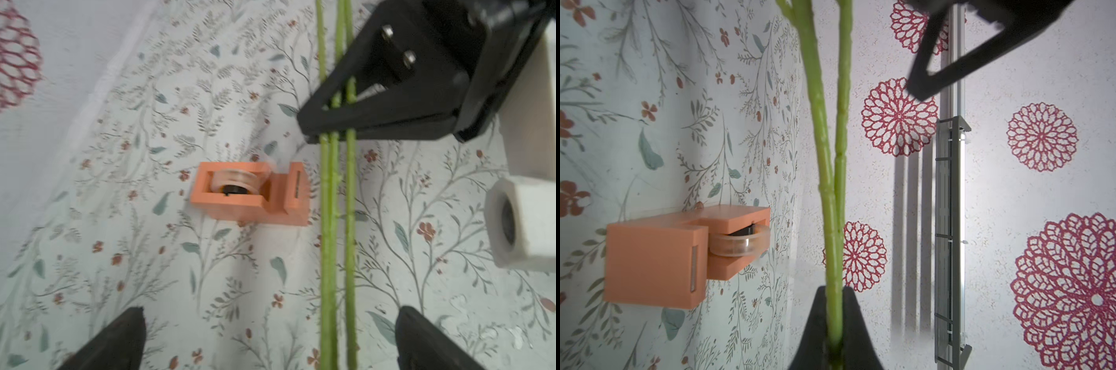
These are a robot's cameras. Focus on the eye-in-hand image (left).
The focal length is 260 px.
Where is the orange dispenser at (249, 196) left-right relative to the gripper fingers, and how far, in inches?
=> Looks like 1.0 in to the left.
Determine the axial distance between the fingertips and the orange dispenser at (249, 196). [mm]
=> Approx. 147 mm.
